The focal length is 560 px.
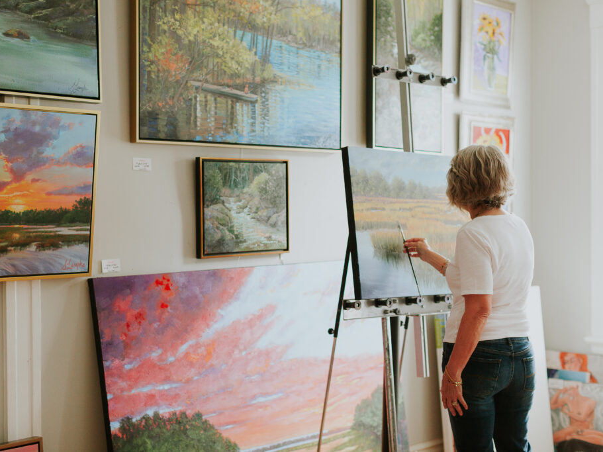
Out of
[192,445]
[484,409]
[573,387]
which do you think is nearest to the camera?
[484,409]

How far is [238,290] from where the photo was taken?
243 centimetres

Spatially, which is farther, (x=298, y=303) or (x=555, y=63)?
(x=555, y=63)

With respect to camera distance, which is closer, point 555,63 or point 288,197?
point 288,197

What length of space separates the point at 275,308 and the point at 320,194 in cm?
60

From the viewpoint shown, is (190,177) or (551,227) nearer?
(190,177)

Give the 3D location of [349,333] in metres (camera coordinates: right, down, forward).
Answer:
(0.24, 0.54, 2.82)

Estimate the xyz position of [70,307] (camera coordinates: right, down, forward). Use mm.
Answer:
(-860, 303, 2070)

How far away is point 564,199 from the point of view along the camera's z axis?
351cm

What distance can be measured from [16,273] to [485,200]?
160 centimetres

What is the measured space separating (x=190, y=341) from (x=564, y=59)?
111 inches

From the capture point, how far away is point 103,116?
6.96 feet

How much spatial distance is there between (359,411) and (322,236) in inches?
35.1

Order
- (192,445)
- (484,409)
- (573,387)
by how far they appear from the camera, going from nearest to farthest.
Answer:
(484,409) < (192,445) < (573,387)

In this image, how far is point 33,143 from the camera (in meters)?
1.92

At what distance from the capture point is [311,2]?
2.61 m

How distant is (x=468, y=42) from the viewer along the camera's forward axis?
3.28 meters

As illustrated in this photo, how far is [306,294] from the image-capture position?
264cm

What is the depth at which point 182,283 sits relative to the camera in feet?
7.50

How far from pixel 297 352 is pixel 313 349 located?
9 cm

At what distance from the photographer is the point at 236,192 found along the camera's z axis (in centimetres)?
241

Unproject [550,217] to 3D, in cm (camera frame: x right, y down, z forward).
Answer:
(157, -5, 358)

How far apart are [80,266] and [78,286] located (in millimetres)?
91
